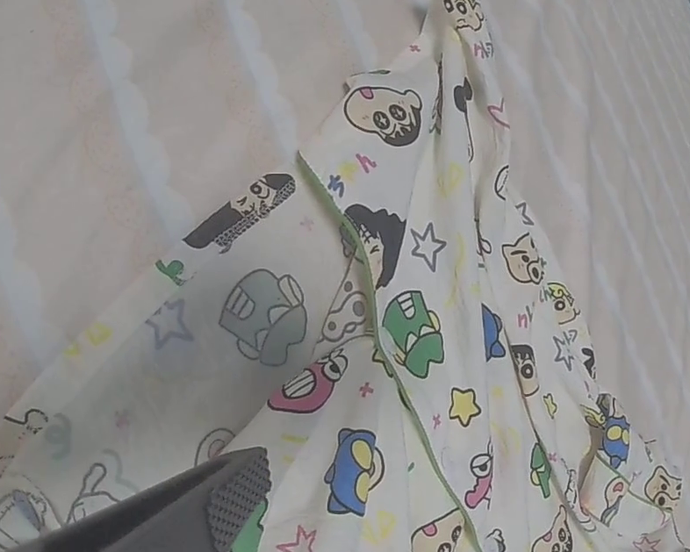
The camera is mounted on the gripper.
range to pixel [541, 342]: 30.8 centimetres
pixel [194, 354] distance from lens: 21.5 centimetres
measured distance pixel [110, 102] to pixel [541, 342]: 30.6 centimetres
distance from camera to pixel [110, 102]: 21.2 centimetres
